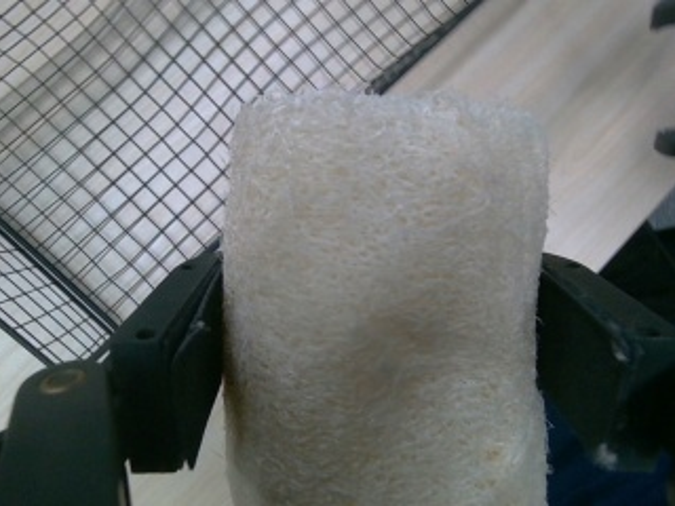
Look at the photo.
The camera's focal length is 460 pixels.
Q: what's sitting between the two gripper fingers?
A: An off-white block-shaped object is between the black fingers.
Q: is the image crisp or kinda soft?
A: It's fairly soft and a bit grainy, with no really sharp detail.
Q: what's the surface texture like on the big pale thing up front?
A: It's rough and fuzzy, with lots of fine tangled fibres.
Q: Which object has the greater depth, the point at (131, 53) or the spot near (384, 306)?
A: the point at (131, 53)
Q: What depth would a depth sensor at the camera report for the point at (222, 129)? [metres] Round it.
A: approximately 0.27 m
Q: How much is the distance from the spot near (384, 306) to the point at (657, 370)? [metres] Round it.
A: approximately 0.04 m
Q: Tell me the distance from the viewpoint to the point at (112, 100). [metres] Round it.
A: approximately 0.26 m
